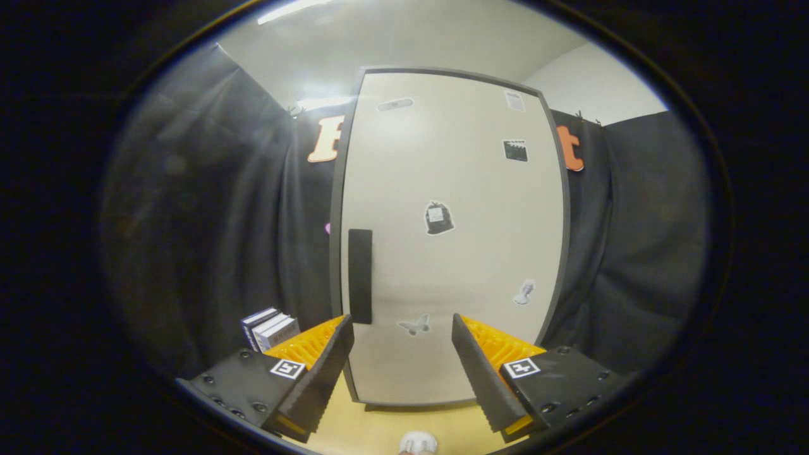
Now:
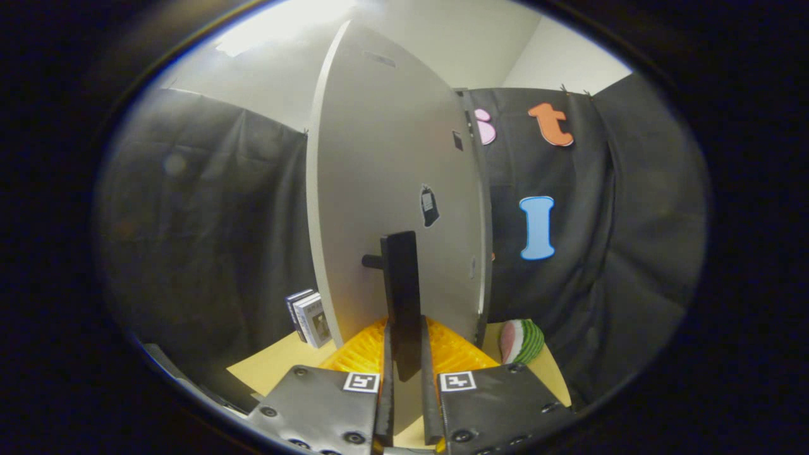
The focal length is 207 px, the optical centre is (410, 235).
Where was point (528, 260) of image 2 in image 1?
moved
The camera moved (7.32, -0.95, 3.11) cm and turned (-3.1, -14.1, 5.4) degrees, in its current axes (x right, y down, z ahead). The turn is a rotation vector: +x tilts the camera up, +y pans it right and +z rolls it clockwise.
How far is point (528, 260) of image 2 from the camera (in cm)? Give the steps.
Same point in image 1: it moved, so can't triangulate
Depth ≈ 22.3 cm
